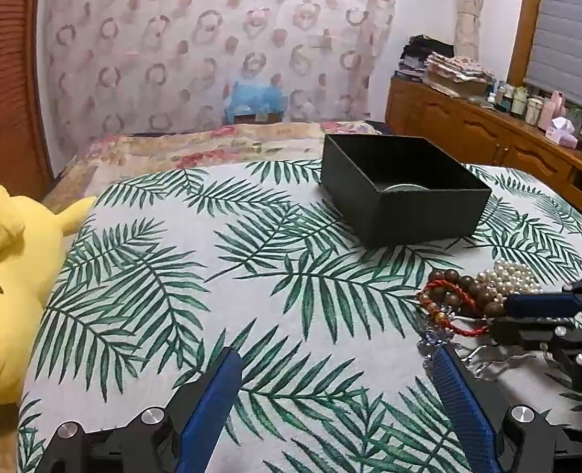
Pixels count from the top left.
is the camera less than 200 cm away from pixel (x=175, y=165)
yes

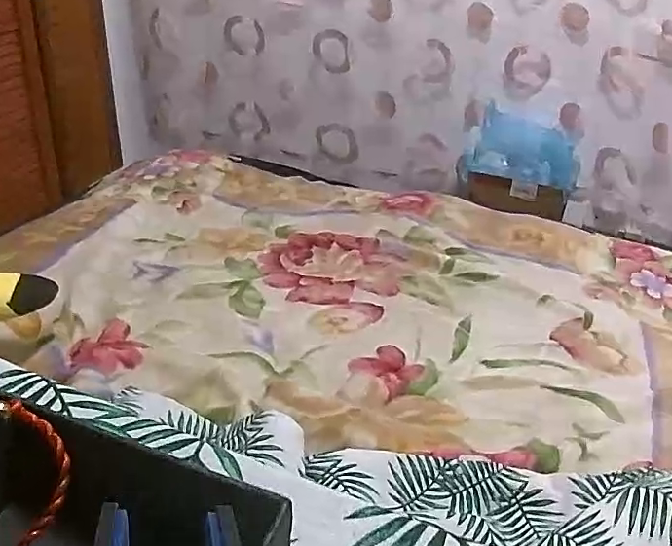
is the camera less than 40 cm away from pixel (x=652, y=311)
no

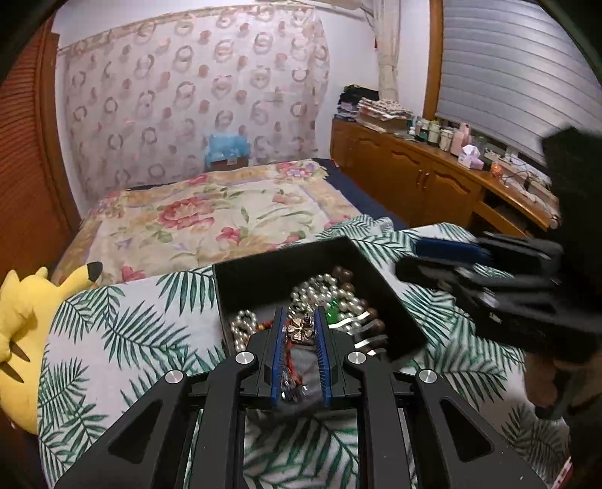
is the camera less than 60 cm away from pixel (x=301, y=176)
no

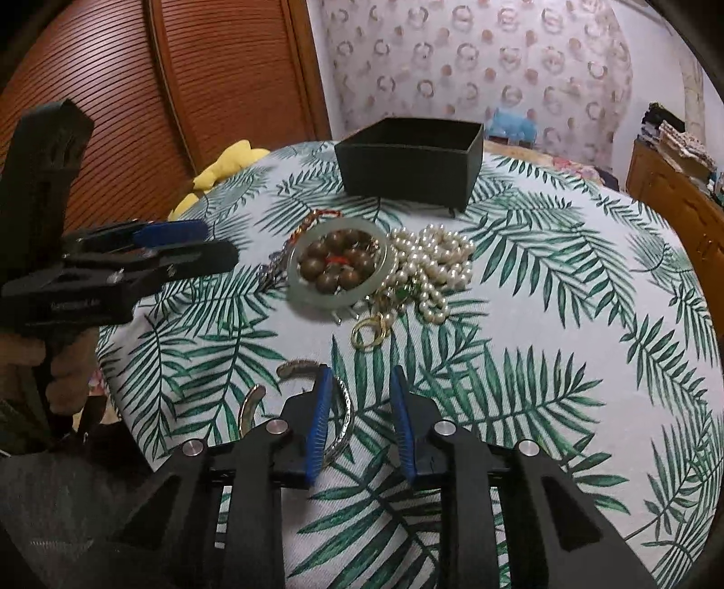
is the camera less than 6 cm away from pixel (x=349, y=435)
no

